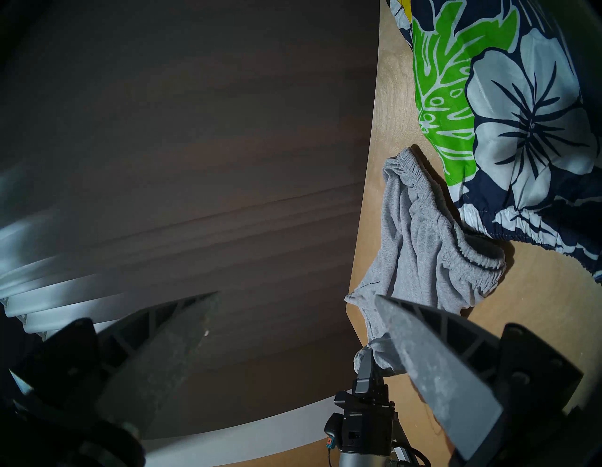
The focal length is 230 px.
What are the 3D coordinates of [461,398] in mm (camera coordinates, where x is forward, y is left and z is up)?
(49, -43, -43)

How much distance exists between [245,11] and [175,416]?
2.650 m

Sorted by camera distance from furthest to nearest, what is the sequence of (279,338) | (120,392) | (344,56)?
(279,338)
(344,56)
(120,392)

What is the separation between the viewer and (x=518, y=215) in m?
0.143

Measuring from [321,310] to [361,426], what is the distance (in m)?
1.499

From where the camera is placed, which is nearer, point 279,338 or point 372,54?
point 372,54

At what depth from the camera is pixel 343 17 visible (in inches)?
24.04

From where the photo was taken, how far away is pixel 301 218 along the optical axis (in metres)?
1.100

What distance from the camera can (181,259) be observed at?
41.65 inches

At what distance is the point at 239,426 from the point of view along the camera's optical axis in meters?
1.150

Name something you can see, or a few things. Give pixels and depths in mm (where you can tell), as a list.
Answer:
- floral shorts (520, 114)
- grey waistband (468, 254): 174 mm

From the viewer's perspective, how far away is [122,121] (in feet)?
2.080

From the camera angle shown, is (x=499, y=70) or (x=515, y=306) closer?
(x=499, y=70)

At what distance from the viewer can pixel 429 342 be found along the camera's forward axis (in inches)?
2.69

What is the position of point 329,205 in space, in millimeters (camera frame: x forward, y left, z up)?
(1098, -151, 129)

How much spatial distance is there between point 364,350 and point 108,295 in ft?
4.305

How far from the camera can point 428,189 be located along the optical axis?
0.224m

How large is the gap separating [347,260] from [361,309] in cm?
90.5
